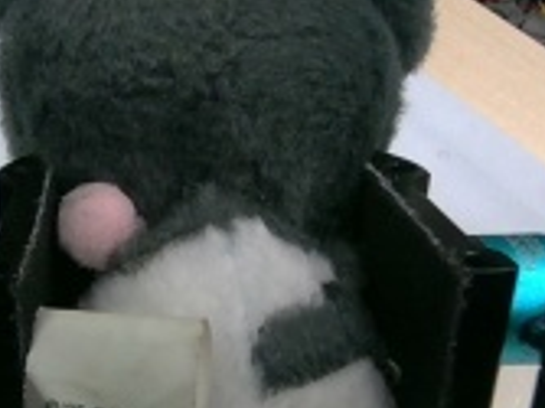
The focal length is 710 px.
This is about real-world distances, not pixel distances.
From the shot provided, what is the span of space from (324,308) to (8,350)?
0.04 m

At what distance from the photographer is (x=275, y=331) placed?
8.0 centimetres

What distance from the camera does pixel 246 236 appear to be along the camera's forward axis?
83 mm

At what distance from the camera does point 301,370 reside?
0.08 meters

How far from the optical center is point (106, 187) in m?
0.08

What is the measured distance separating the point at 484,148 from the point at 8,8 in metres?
0.32

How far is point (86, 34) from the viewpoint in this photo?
8.0 centimetres

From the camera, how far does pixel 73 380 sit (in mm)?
70

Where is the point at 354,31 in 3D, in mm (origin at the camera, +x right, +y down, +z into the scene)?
(10, -21, 90)

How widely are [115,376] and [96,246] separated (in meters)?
0.02

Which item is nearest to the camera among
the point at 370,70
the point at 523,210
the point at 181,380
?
the point at 181,380

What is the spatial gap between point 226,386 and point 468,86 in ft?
1.20

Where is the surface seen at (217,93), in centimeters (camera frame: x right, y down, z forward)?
(-0.6, -1.3, 8.0)

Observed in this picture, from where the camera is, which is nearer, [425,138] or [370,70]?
[370,70]

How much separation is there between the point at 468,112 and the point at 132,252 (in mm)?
325

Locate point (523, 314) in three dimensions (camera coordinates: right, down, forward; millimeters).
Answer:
(27, 12, 86)

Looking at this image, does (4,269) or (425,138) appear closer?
(4,269)

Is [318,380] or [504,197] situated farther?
[504,197]

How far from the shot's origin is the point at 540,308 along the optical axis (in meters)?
0.09

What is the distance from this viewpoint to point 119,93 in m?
0.08

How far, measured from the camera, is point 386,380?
0.09 metres

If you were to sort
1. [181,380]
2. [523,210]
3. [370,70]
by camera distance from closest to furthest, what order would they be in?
[181,380], [370,70], [523,210]

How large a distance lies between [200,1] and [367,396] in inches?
1.92
